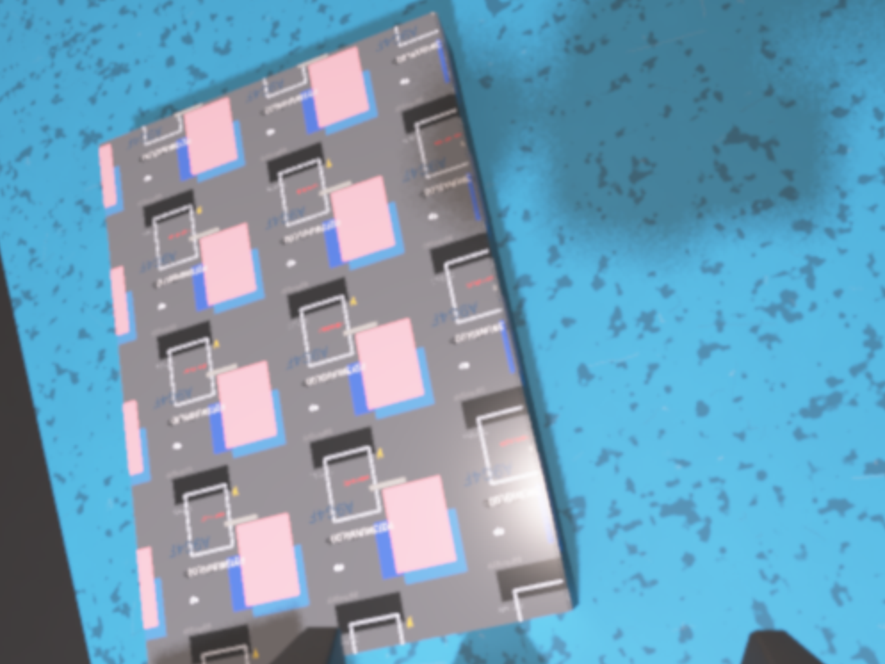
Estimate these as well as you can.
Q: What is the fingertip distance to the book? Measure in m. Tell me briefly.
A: The book sits 0.177 metres from the gripper's fingertips.
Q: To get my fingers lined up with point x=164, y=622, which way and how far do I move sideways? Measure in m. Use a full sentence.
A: The lateral shift required before the jaws line up with point x=164, y=622 is 0.138 metres left.
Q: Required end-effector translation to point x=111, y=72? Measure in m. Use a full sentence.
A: Measured from the fingertips in the gripper frame, point x=111, y=72 lies 0.208 metres left, 0.072 metres up and 0.315 metres forward.
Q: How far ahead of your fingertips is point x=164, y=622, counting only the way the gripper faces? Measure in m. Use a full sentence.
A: Counting only the direction the gripper points, point x=164, y=622 is ahead of the jaw tips by 0.105 metres.
